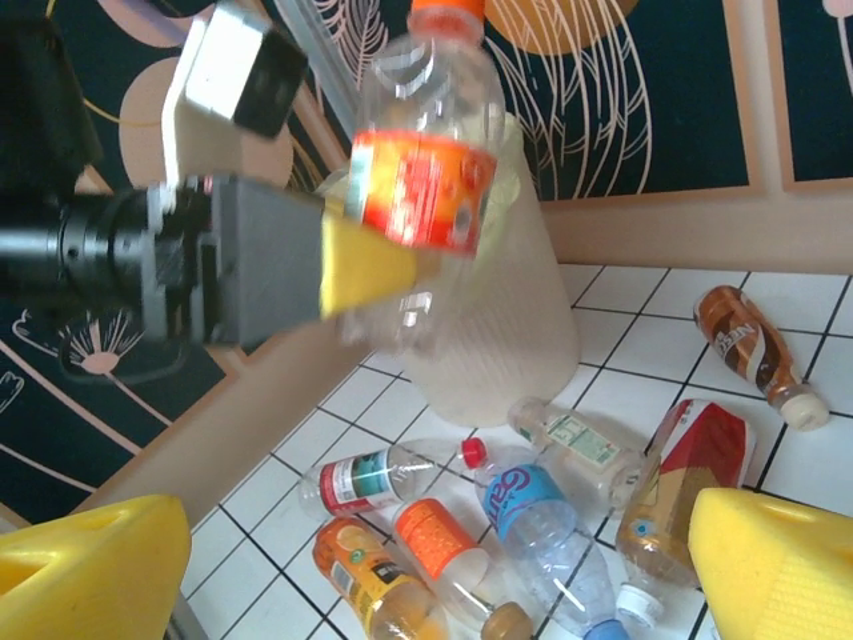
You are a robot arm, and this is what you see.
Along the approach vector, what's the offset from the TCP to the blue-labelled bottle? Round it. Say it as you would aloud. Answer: Twenty-six centimetres
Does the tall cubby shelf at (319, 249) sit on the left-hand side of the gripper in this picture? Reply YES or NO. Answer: Tall cubby shelf not visible
